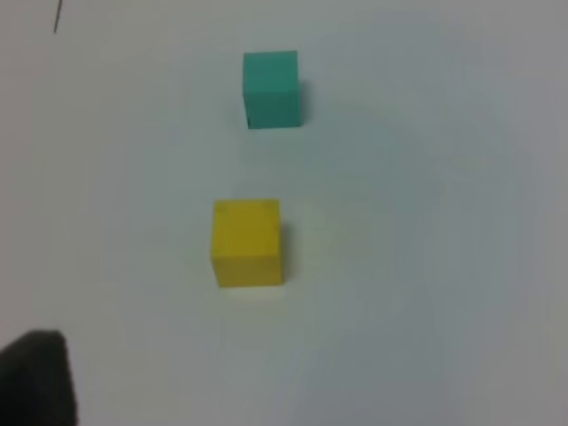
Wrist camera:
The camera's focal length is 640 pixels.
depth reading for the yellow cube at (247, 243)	0.36 metres
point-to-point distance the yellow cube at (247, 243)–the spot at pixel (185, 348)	0.07 metres
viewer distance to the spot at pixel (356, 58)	0.51 metres
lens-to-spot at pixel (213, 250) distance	0.36 metres
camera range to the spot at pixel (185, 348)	0.37 metres
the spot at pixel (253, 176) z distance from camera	0.44 metres
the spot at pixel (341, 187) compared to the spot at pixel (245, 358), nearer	The spot at pixel (245, 358)
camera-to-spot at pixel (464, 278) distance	0.39 metres
